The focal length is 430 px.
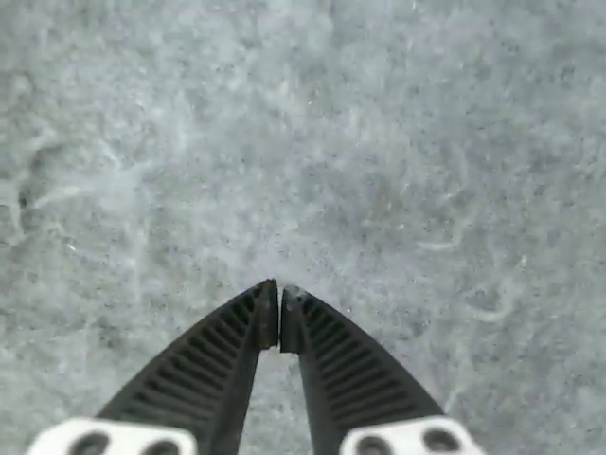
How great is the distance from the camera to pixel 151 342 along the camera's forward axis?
0.172 metres

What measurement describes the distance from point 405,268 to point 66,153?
13.8 cm

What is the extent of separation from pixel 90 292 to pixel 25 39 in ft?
0.314

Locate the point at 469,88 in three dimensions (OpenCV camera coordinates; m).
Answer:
(0.061, -0.054, 0.165)

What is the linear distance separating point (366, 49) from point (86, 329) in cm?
15.4

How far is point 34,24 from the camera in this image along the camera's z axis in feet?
0.499

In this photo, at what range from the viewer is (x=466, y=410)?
18.6 centimetres

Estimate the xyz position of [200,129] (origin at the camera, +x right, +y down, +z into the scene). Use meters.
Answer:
(-0.042, -0.037, 0.161)

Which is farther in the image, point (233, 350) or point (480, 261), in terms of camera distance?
point (480, 261)

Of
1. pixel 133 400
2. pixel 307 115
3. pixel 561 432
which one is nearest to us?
pixel 133 400

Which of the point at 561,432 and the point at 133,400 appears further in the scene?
the point at 561,432

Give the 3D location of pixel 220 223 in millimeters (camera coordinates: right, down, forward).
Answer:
(-36, -2, 166)

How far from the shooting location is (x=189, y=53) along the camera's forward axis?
0.515ft

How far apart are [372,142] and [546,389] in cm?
13.1

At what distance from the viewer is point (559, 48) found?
0.543 ft

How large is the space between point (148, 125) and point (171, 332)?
0.081 m

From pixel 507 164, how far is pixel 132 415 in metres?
0.156

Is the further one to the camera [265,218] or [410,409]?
[265,218]

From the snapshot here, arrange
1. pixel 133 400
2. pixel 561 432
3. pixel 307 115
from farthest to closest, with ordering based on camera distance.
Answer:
1. pixel 561 432
2. pixel 307 115
3. pixel 133 400

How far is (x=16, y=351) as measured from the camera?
17.0cm

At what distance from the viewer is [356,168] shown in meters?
0.167

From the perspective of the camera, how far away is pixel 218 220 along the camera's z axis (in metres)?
0.166

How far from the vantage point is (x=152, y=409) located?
0.079 meters
